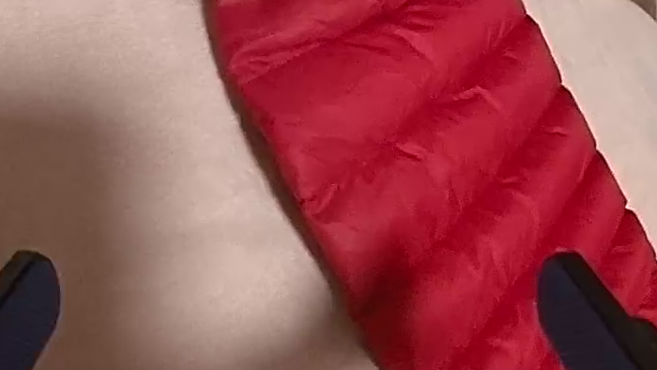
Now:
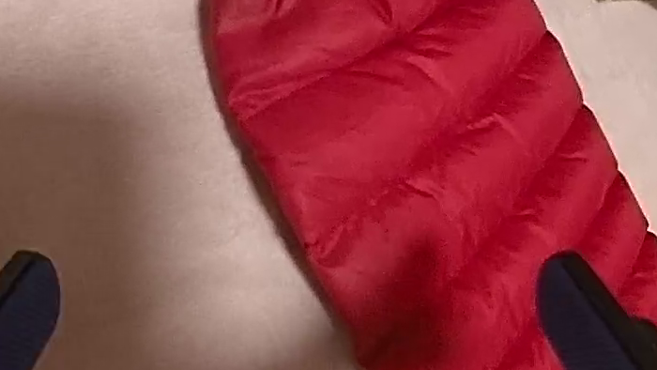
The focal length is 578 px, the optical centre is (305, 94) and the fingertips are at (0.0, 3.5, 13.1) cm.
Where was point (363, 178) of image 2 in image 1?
[355, 140]
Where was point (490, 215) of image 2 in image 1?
[475, 180]
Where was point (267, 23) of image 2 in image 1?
out of view
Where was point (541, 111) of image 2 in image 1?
[522, 87]
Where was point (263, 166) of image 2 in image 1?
[261, 128]
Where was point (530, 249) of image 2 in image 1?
[514, 214]
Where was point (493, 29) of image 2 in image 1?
[476, 8]
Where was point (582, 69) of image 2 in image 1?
[562, 53]
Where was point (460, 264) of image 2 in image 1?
[447, 225]
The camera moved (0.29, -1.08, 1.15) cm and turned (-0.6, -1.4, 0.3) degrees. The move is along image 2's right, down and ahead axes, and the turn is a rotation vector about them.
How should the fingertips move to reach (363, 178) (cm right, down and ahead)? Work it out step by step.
Same point in image 1: (355, 140)
Lens distortion: small
Corrected for the turn = (355, 140) rotated by (0.6, 1.4, -0.3) degrees = (369, 134)
Parallax in y = 134 - 178 = -44 px
Pixels from centre = 134 - 94 = 40 px
Depth = (focal length × move down - pixels from centre × move ahead) / parallax = (578 × (-1.08) - 40 × 1.15) / (-44) = (-624.24 - 46) / (-44) = -670.24 / (-44) = 15.2 cm
Right of the camera = (x - centre x) × depth / focal length = (363 - 305) × 15.2 / 578 = 1.5 cm
Down from the camera = (y - centre y) × depth / focal length = (178 - 94) × 15.2 / 578 = 2.2 cm
Offset = (right, down, depth) - fingertips = (1.5, 2.2, 15.2) - (0.0, 3.5, 13.1) = (1.5, -1.3, 2.1) cm
Would the fingertips close on that exact spot? no
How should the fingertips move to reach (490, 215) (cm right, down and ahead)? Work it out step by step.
Same point in image 1: (475, 180)
Lens distortion: too large to triangulate
Estimated depth ≈ 16.5 cm
Right of the camera ≈ 5.6 cm
Down from the camera ≈ 3.6 cm
Offset = (right, down, depth) - fingertips = (5.6, 3.6, 16.5) - (0.0, 3.5, 13.1) = (5.6, 0.1, 3.4) cm
Would the fingertips close on that exact spot? no
